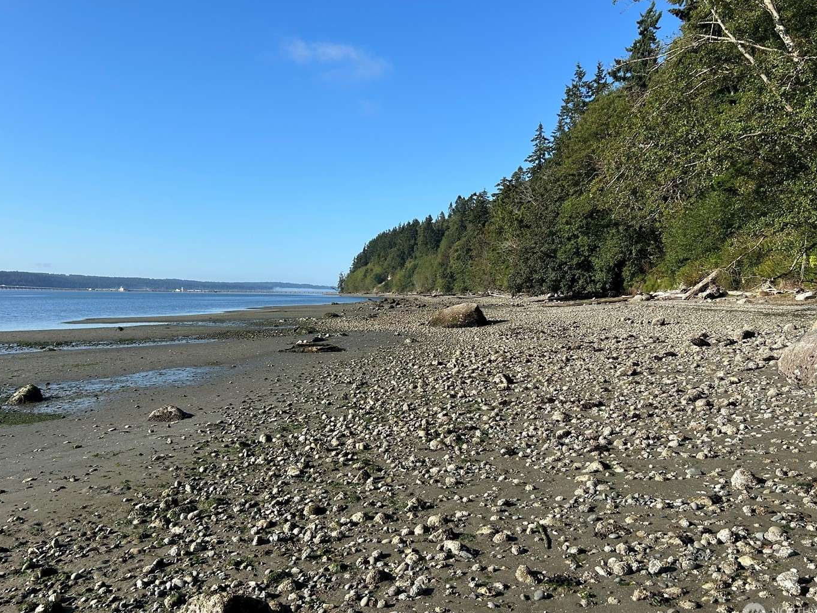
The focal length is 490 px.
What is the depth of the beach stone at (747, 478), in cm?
584.8
